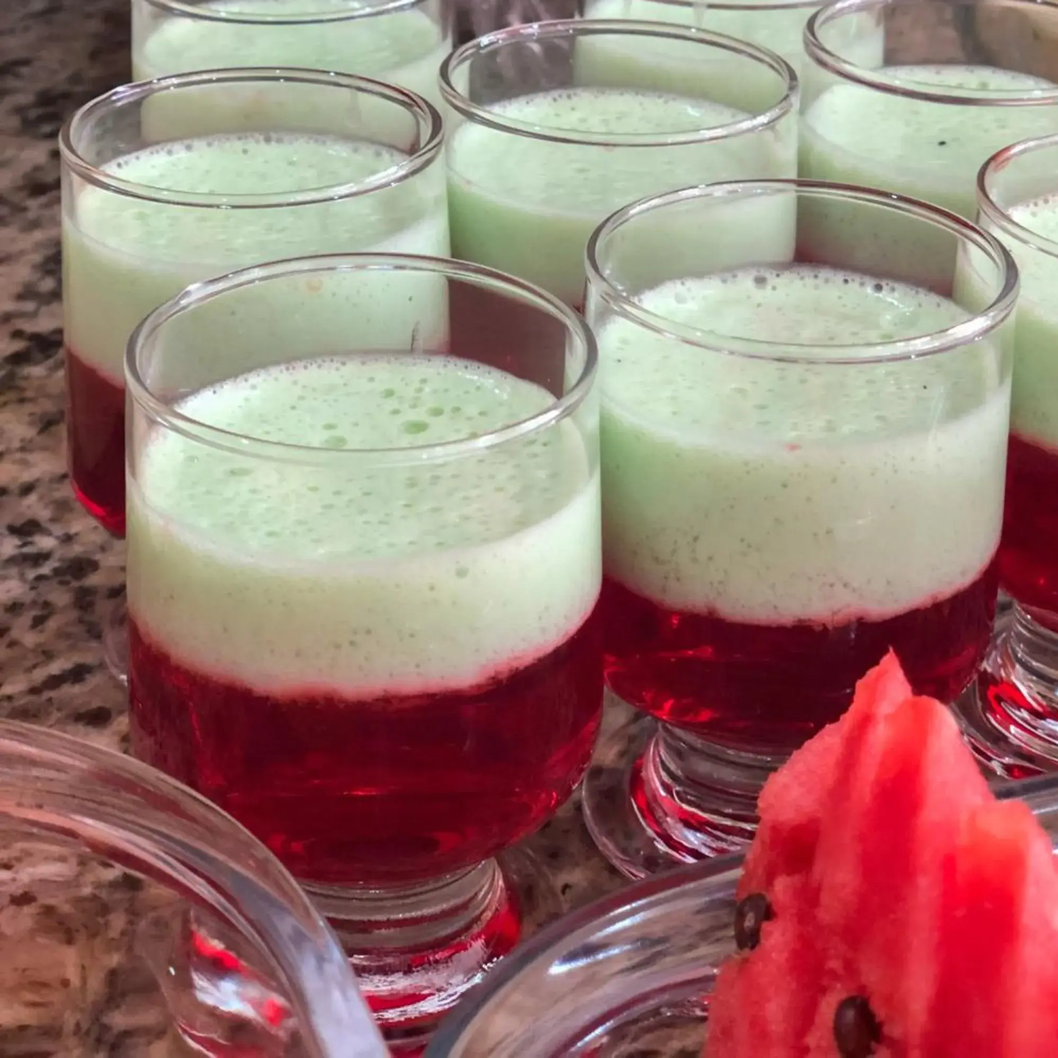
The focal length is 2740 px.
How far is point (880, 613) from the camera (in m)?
0.43
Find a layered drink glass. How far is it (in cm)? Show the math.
Position in the image: (369, 591)
Edges: (337, 261), (420, 1036)
Size in pixels = sqrt((420 - 337)^2 + (1036 - 261)^2) = 779 px
Physical size: about 11.8 cm
Distance = focal length * physical size / size in pixels = 2740 * 11.8 / 779 = 41.5 cm
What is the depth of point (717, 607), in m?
0.43
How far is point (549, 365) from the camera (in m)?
0.43
